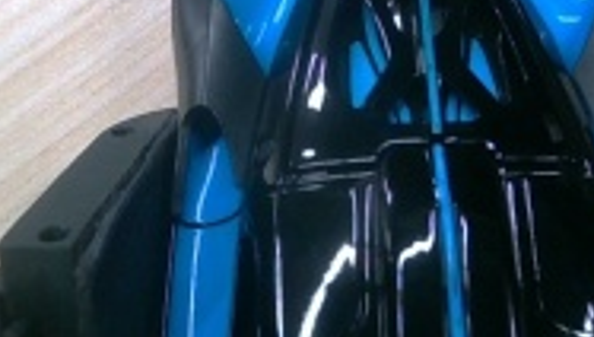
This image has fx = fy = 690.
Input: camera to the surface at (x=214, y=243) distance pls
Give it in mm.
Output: Around 76 millimeters
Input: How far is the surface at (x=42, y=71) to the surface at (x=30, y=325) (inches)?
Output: Around 3 inches
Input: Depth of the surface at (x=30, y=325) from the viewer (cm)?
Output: Around 7 centimeters
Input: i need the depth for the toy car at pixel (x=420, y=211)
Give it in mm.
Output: Around 73 millimeters
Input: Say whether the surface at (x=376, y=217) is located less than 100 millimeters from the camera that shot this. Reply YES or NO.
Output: YES
